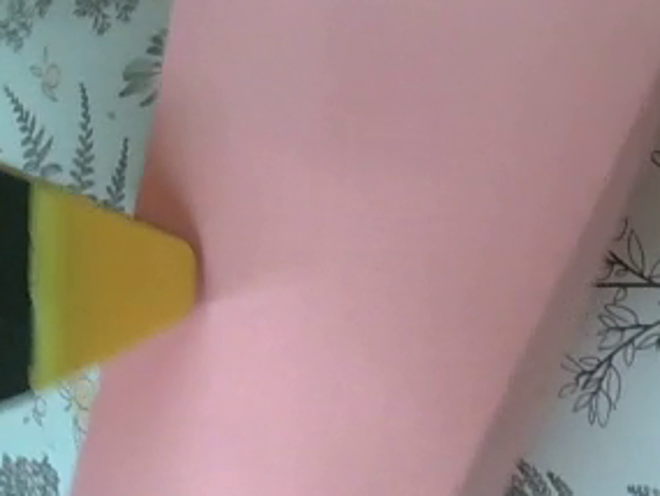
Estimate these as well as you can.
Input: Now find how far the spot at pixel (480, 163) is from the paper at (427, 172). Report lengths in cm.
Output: 1.0
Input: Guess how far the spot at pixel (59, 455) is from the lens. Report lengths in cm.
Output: 28.2
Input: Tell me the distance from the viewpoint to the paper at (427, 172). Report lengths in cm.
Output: 15.5
